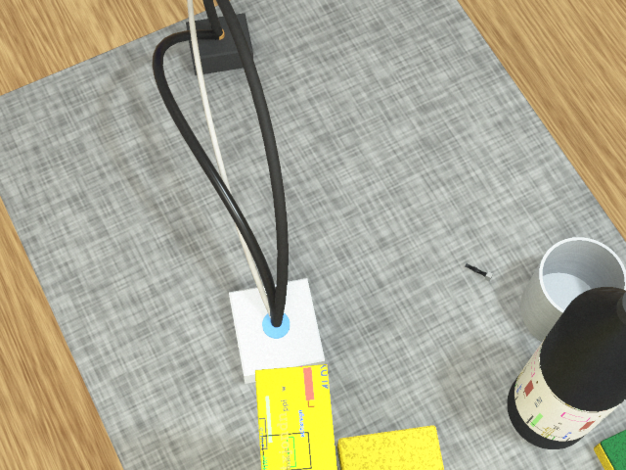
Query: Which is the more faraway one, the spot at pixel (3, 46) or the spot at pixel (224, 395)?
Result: spot at pixel (3, 46)
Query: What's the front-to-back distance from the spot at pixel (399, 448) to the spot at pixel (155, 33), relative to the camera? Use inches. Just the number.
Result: 8.9
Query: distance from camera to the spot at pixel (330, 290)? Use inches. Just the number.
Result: 44.4
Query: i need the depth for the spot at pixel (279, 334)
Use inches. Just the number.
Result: 42.0
